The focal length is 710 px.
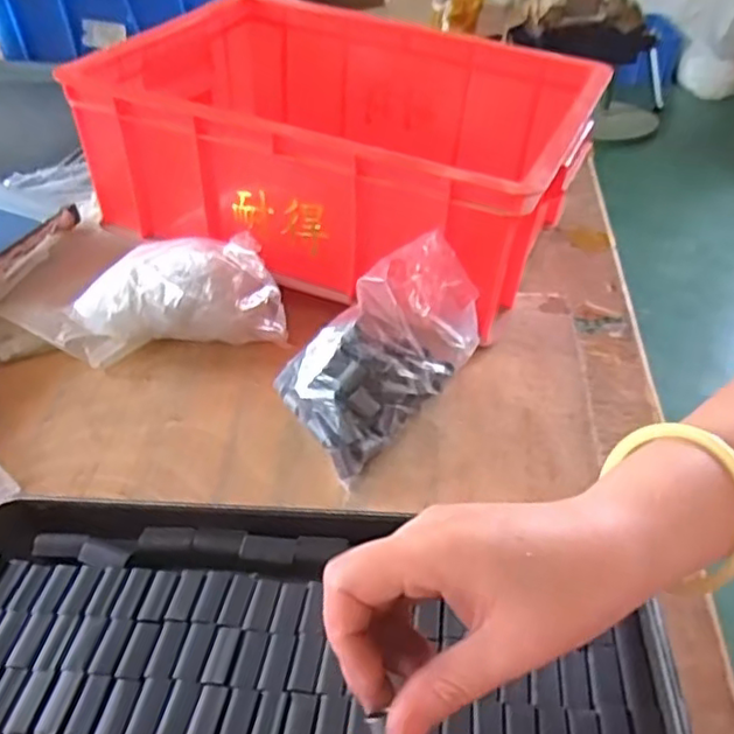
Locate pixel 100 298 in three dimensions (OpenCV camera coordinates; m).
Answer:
(-0.203, -0.052, 0.551)

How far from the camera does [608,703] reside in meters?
0.335

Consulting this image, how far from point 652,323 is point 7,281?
1591mm

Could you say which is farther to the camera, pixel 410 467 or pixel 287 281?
pixel 287 281

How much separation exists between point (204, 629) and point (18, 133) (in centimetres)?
82.1

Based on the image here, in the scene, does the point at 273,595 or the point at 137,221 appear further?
the point at 137,221

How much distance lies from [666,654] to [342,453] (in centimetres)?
21.8

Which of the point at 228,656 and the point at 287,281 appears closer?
the point at 228,656

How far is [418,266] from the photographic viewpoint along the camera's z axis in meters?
0.468

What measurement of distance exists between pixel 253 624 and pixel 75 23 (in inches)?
44.15

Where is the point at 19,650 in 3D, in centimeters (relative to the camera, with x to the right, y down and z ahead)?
(-18.2, 14.9, 36.9)

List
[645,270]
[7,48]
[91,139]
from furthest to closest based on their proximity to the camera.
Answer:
[645,270] > [7,48] > [91,139]

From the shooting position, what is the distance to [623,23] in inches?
37.61

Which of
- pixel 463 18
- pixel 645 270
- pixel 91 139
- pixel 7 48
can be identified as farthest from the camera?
pixel 645 270

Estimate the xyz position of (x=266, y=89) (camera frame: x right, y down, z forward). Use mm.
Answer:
(-110, -303, 797)

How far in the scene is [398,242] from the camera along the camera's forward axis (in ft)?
1.804

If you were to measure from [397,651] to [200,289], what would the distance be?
1.123ft

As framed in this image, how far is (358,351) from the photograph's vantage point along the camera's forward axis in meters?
0.469

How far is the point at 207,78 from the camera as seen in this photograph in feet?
2.397

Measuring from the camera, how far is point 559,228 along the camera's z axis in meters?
0.743

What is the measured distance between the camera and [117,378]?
0.562 meters

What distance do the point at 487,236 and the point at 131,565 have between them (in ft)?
1.063

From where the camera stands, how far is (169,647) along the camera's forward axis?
367 mm
